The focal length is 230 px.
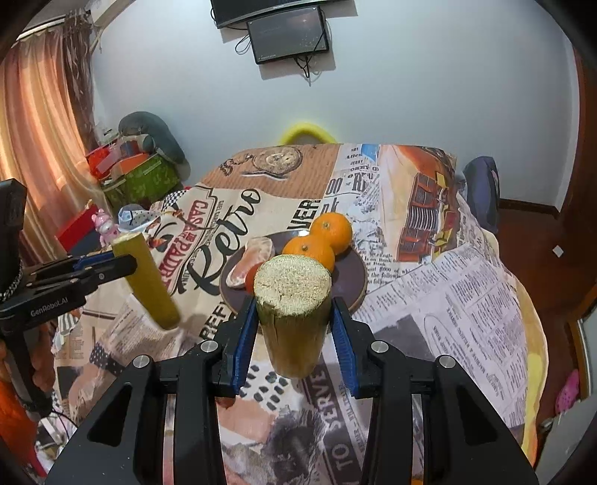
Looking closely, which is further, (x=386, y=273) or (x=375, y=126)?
(x=375, y=126)

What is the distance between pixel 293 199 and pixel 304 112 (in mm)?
929

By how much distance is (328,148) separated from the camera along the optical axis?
0.58m

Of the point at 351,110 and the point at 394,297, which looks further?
the point at 351,110

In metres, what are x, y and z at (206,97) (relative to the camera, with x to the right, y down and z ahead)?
(-0.527, -0.931, 1.141)

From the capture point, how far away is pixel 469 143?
954 mm

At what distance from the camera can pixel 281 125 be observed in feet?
3.96

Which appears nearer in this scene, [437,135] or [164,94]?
[437,135]

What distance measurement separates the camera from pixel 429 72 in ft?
2.54

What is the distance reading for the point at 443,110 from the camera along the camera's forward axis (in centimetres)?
89.2

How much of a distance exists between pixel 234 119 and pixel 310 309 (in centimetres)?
143.5

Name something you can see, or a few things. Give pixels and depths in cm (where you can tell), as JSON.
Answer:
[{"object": "peeled citrus segment", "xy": [254, 261]}, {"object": "grey cushion", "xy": [149, 138], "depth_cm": 121.3}, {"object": "dark plate", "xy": [355, 280], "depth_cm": 28.0}]

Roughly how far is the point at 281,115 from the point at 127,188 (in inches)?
42.00

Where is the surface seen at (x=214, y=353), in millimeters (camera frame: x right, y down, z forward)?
(-27, 37, 72)

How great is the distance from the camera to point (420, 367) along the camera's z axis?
0.214 ft

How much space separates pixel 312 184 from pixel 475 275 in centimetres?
37.3

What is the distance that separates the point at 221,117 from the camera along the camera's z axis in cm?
122.6

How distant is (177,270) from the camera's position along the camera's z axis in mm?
359
